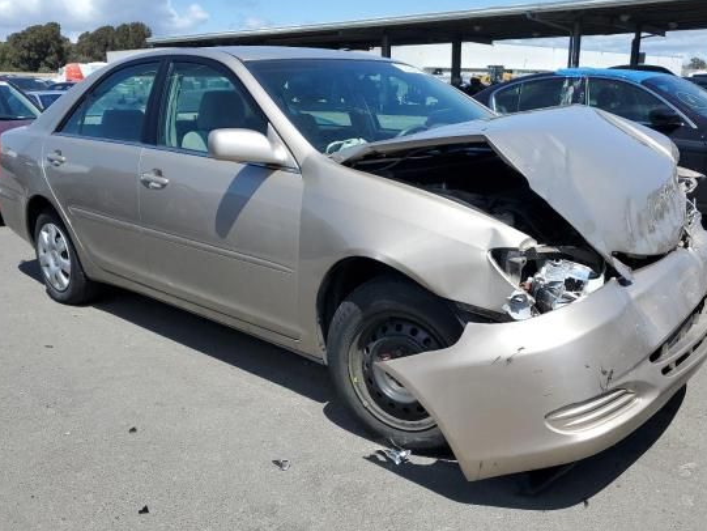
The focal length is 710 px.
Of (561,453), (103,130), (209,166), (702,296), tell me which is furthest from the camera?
(103,130)

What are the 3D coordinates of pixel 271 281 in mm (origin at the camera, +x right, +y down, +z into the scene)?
(-391, 77, 3382)

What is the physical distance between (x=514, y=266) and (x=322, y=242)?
88cm

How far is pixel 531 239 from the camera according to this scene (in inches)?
103

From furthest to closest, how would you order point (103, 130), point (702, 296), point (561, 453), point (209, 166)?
point (103, 130) > point (209, 166) > point (702, 296) > point (561, 453)

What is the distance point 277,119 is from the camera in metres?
3.41

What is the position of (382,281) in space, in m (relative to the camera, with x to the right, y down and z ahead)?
(0.12, 0.07, 2.91)

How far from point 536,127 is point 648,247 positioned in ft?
2.27

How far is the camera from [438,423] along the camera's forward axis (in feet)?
8.56

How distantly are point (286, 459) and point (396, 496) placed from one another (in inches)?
21.5

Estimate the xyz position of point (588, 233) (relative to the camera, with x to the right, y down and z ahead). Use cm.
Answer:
(87, -12, 263)

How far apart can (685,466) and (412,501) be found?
1171 millimetres

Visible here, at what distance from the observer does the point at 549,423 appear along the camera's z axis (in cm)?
244

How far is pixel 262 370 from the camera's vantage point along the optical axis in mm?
4024

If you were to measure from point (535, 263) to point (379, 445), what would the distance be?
3.60 feet

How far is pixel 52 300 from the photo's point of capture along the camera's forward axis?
212 inches

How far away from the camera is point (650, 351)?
8.44 ft

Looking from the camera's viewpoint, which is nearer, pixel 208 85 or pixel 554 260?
pixel 554 260

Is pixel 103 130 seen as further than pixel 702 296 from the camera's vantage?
Yes

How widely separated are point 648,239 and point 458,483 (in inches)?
49.3

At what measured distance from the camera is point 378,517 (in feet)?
8.79

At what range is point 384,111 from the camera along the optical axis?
3950mm
